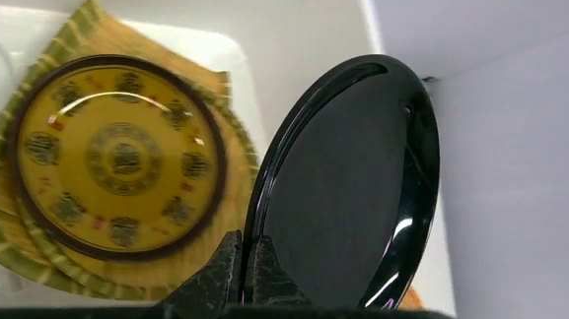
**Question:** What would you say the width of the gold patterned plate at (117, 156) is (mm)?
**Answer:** 149 mm

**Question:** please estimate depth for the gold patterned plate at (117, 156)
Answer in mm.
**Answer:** 283 mm

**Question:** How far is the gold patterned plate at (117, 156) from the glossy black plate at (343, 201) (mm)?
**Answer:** 177 mm

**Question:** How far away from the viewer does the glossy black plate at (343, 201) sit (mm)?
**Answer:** 188 mm

